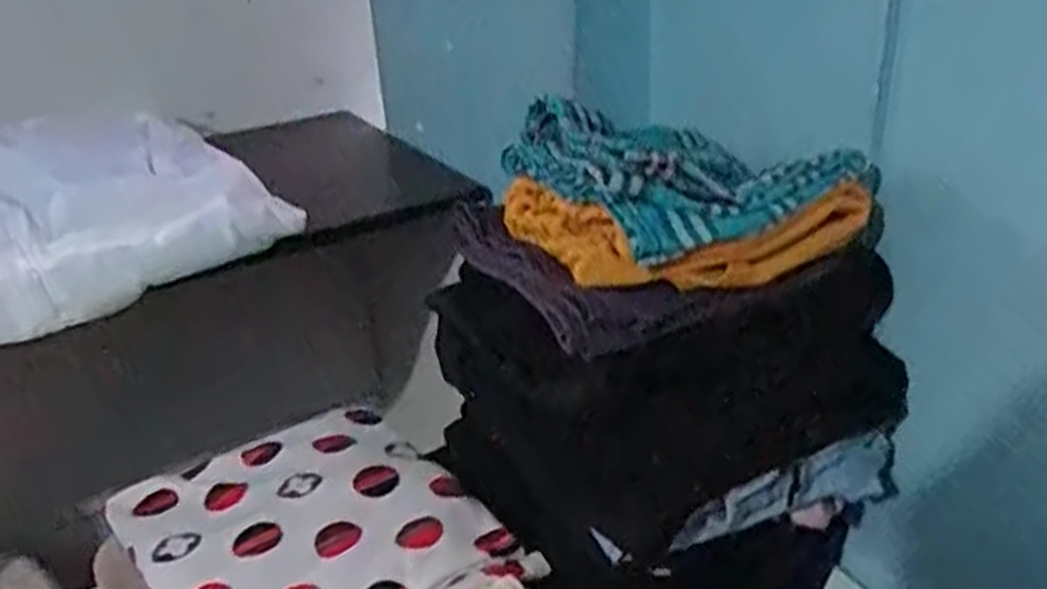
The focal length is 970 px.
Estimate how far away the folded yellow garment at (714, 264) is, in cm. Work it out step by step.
Opposite edges: (502, 217), (867, 224)
Actual span ≈ 24.0 cm
Span in the image = √((867 − 502)² + (224 − 217)²) = 365 px
Distance from the camera = focal length × actual span ÷ span in the image = 970 × 24.0 ÷ 365 = 63.8 cm
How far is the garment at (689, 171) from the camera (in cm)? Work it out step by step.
Opposite edges: (519, 131), (872, 193)
Actual span ≈ 23.7 cm
Span in the image = √((872 − 519)² + (193 − 131)²) = 358 px
Distance from the camera = focal length × actual span ÷ span in the image = 970 × 23.7 ÷ 358 = 64.2 cm
